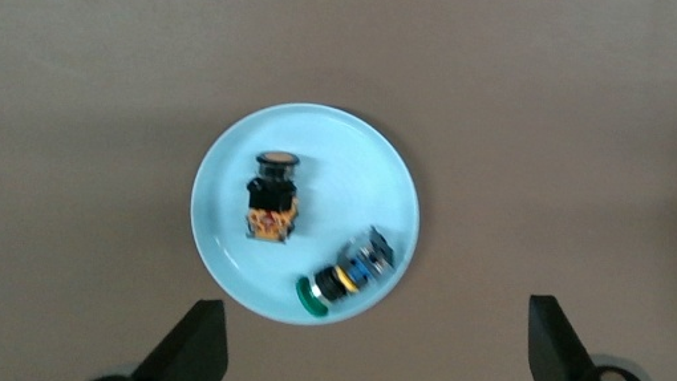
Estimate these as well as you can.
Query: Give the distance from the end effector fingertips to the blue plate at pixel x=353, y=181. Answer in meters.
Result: 0.270 m
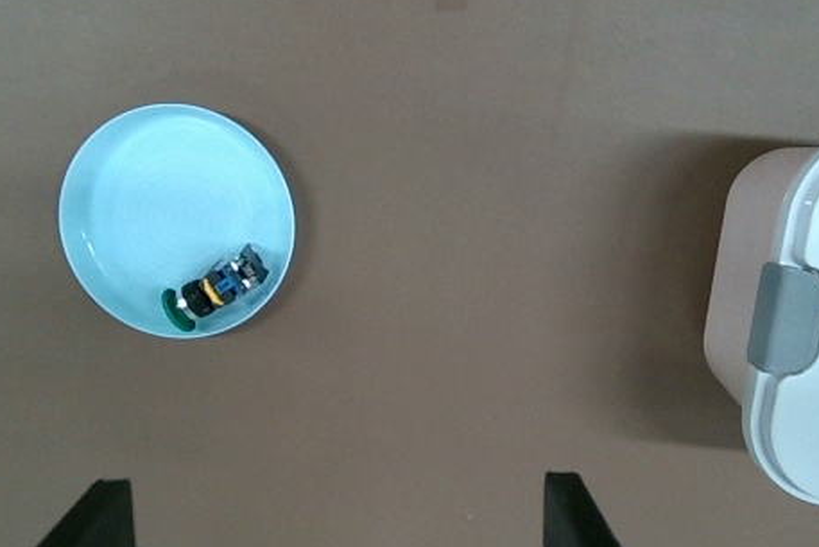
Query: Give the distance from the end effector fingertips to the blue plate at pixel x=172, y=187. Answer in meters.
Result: 0.426 m
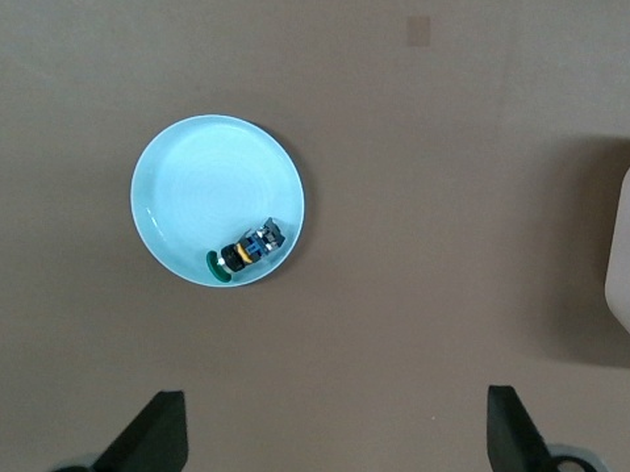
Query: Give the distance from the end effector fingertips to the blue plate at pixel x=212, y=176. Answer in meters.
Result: 0.425 m
